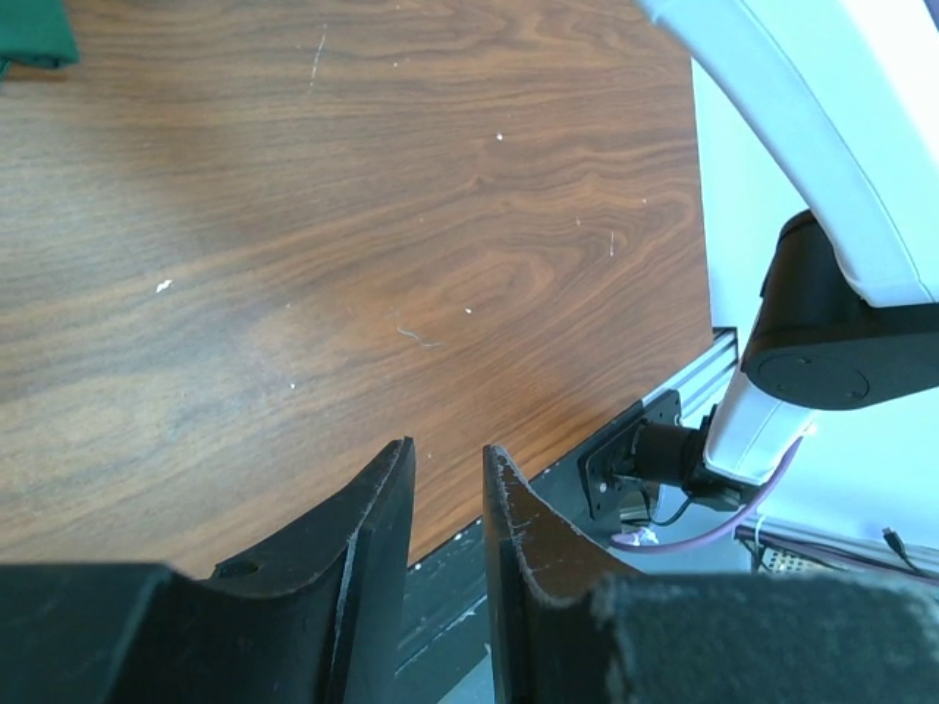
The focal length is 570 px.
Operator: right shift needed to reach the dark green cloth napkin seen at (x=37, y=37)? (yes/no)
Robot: No
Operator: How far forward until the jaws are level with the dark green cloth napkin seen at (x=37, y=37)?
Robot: About 0.162 metres.
